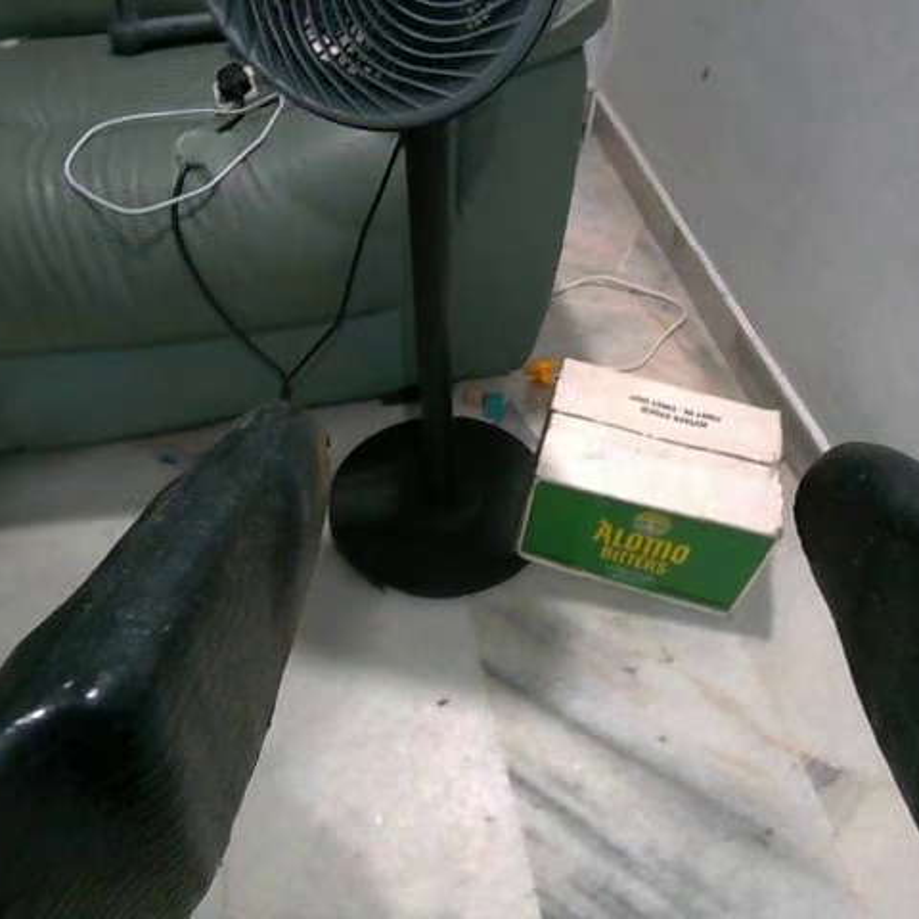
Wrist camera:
What would you say the width of the box is in inches? Answer in a sentence.
Side to side, the width of the box is about 10.6 inches.
Please tell me the depth of the box as seen from the camera. Answer in inches. Answer in a sentence.
Measured from the camera, the box is 32.9 inches away.
